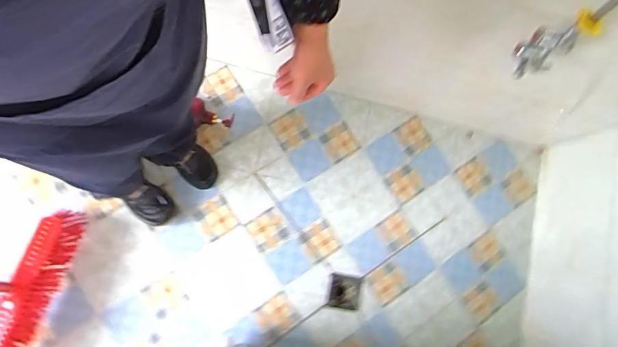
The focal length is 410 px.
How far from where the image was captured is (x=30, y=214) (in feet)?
3.378

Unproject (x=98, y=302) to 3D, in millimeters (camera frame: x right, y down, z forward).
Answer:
(-533, 326, 1028)

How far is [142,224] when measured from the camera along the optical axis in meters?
1.085

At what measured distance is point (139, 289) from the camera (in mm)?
1058

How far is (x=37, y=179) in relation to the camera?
1.054 meters

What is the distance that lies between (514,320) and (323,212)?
65.7cm

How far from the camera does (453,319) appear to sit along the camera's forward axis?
3.866 feet

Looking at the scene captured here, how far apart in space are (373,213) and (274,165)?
328 millimetres

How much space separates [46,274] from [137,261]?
20.6cm

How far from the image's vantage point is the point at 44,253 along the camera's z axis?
890 mm

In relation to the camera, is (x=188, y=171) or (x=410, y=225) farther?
(x=410, y=225)

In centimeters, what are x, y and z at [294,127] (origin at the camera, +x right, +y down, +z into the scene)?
(-4.3, -13.6, 120.1)

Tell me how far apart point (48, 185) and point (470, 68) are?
1091mm

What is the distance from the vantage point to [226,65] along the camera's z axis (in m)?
1.187

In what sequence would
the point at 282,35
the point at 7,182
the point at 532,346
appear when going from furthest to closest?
the point at 532,346
the point at 7,182
the point at 282,35

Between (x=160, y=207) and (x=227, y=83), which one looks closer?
(x=160, y=207)

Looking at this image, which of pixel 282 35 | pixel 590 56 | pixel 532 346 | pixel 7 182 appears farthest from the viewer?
pixel 532 346

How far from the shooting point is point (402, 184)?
125.1 centimetres

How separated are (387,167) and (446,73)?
1.141 ft

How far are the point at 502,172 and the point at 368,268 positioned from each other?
55.3cm

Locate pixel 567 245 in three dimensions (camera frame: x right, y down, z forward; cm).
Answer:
(74.2, 20.7, 116.4)

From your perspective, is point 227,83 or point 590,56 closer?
point 590,56

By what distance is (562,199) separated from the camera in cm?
119.3
